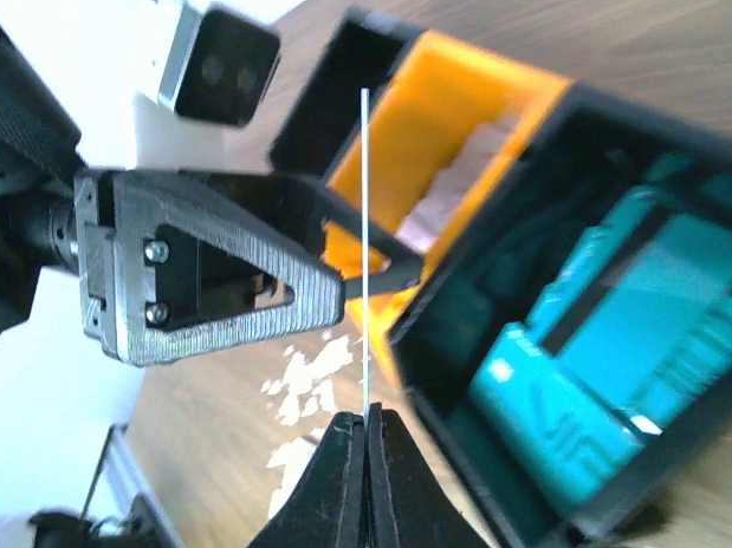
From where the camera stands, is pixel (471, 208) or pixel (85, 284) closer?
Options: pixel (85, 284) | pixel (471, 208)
pixel (85, 284)

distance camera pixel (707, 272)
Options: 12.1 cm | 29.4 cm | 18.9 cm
18.9 cm

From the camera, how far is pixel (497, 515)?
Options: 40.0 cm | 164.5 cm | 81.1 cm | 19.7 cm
19.7 cm

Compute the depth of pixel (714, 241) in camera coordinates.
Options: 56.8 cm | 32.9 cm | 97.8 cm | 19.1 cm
19.1 cm

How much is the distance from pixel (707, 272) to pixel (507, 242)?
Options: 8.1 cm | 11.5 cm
8.1 cm

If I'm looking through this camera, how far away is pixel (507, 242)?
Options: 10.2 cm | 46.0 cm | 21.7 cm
21.7 cm

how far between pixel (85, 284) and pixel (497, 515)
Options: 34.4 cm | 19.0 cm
19.0 cm

